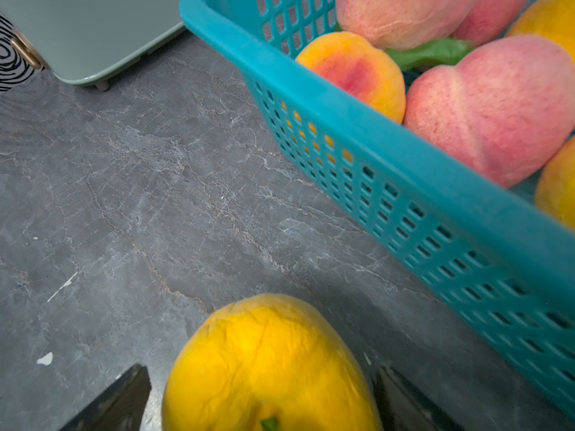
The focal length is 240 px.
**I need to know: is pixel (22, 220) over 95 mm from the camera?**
Yep

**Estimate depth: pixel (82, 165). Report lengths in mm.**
215

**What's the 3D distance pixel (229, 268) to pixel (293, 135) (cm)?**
9.0

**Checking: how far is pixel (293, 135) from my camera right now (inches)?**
5.5

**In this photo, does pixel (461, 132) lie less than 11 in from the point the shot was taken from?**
Yep

